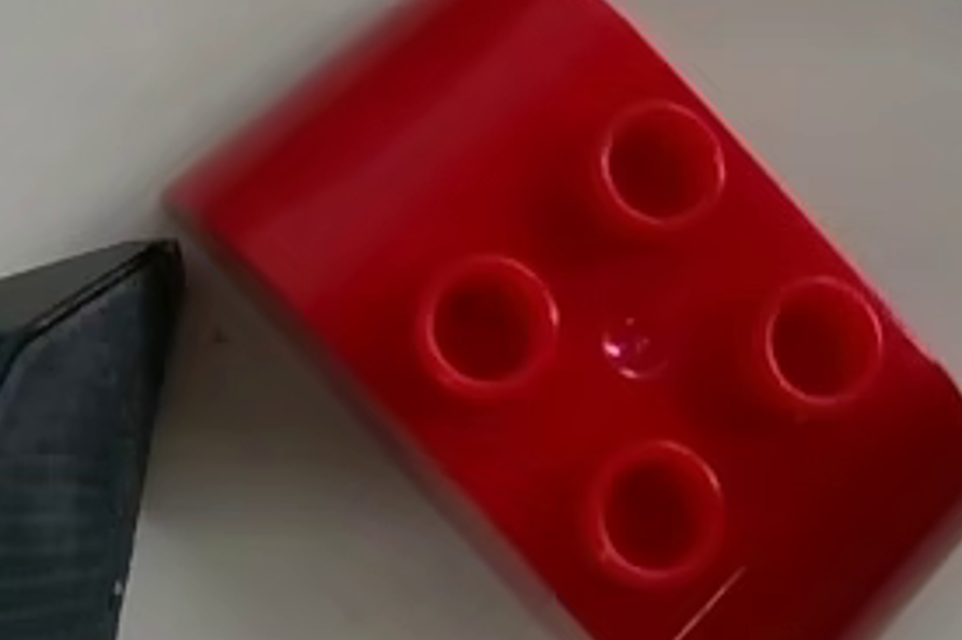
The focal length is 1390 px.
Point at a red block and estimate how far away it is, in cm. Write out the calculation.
Position in the image: (592, 358)
Endpoints: (343, 51), (870, 631)
Apparent size = √((870 - 343)² + (631 - 51)²) = 784 px
Physical size ≈ 5.4 cm
Distance = focal length × physical size / apparent size = 1390 × 5.4 / 784 = 9.6 cm
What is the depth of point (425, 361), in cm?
8.8
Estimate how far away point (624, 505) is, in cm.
9.0
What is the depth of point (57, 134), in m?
0.101
